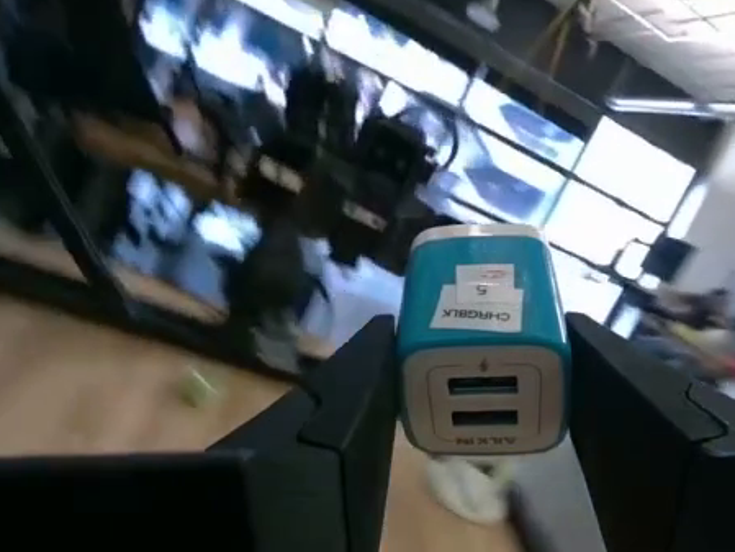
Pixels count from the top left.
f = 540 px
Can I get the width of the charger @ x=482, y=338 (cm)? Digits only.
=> 2.8
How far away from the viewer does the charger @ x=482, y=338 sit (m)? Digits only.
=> 0.089
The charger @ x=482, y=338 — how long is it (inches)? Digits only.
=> 1.8
